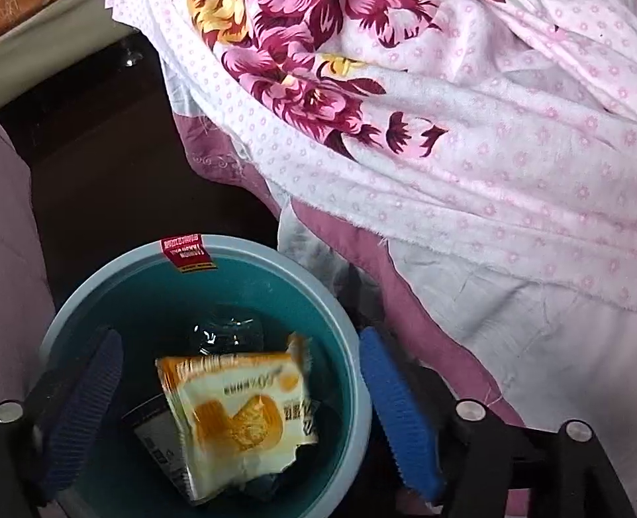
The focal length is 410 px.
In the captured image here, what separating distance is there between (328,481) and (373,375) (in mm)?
156

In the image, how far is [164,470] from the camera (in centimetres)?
31.6

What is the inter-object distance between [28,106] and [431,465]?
1.432m

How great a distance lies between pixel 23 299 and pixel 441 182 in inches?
13.16

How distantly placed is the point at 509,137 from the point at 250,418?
24.5cm

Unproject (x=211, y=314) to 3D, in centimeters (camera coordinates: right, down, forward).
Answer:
(-9.1, 4.8, 34.1)

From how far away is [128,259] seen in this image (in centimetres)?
27.6

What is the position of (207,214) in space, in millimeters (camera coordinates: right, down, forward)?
(-250, -101, 893)

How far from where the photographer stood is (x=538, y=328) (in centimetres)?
16.9

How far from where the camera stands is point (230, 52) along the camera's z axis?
0.251 metres

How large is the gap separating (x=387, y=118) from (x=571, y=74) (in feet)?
0.349

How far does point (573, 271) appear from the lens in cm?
14.7

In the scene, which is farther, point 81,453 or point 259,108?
point 259,108

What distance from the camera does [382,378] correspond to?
0.332 ft

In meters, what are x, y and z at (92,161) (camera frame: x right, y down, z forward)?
(-0.606, -0.261, 0.958)

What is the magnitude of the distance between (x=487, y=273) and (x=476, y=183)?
42 millimetres

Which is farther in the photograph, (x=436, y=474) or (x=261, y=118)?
(x=261, y=118)

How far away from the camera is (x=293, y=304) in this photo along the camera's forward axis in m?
0.296

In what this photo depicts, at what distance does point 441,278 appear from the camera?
22.1 cm

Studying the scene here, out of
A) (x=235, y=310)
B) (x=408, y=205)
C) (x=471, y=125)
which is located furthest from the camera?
(x=235, y=310)

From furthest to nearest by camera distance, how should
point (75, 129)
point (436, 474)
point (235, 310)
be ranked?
point (75, 129), point (235, 310), point (436, 474)

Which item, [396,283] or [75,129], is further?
[75,129]

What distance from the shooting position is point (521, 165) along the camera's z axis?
0.147m
